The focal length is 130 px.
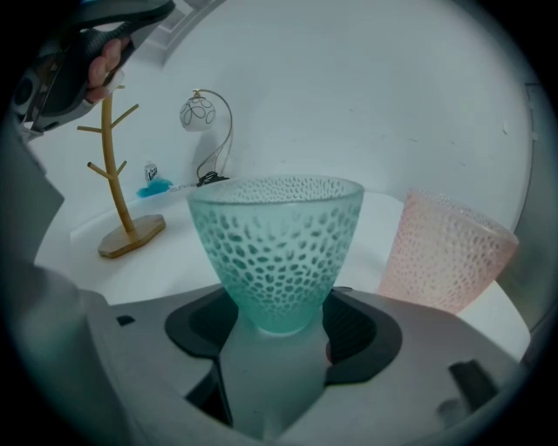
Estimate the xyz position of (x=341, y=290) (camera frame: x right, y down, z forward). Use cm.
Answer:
(3.9, 4.5, 7.2)

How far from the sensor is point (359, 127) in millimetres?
383

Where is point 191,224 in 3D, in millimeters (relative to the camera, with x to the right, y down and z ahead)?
(-175, 11, 231)

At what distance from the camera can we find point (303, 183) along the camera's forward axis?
9.5 centimetres

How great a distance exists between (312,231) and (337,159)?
1.688 feet

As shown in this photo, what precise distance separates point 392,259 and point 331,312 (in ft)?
0.189

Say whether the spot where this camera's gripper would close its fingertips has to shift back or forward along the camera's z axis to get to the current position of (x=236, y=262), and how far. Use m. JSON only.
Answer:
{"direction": "back", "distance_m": 0.059}

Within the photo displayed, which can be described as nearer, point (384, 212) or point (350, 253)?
point (350, 253)

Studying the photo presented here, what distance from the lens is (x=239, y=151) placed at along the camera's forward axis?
511 mm

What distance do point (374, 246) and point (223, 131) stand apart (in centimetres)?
65.0

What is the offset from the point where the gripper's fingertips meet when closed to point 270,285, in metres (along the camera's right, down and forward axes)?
(0.003, -0.025, -0.055)

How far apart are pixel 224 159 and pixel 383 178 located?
0.681m

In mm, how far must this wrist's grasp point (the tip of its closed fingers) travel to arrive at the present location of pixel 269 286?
60

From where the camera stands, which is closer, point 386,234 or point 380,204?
point 386,234

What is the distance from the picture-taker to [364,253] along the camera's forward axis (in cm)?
15.3

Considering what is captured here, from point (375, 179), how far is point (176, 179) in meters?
0.996

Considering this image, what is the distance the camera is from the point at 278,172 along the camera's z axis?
521mm

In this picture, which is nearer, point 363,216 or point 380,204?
point 363,216

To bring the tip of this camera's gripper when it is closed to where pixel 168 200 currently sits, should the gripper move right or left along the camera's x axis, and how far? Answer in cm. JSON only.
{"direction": "left", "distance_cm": 40.6}

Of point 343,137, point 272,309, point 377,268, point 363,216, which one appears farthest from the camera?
point 343,137

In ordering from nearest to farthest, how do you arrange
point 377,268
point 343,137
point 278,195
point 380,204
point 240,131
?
point 278,195
point 377,268
point 380,204
point 343,137
point 240,131

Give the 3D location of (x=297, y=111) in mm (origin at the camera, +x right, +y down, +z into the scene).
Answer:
(66, -397, 405)

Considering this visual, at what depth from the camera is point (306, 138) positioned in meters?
0.444

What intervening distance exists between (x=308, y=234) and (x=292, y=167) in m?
0.505

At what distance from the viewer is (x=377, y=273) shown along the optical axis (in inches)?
4.77

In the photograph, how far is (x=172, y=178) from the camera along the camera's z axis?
0.622m

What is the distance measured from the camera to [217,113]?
0.450 m
